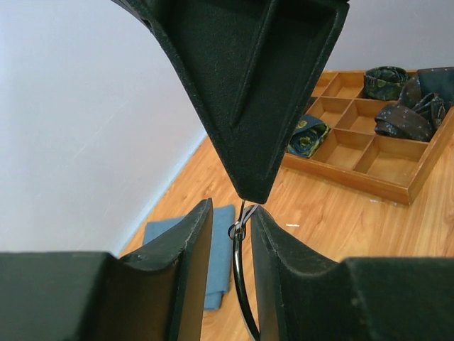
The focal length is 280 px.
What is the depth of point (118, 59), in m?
0.675
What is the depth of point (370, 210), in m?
0.451
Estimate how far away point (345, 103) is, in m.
0.585
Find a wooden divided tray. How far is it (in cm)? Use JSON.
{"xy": [390, 168], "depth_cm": 47.5}
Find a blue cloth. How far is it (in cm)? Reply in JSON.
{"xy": [218, 280], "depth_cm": 49.6}
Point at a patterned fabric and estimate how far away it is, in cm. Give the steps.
Location: (311, 131)
Endpoints: (299, 155), (317, 119)
Apparent size = √((317 − 299)² + (155 − 119)²) = 40 px
True size ≈ 8.0 cm
Depth = focal length × true size / apparent size = 280 × 8.0 / 40 = 56.0 cm
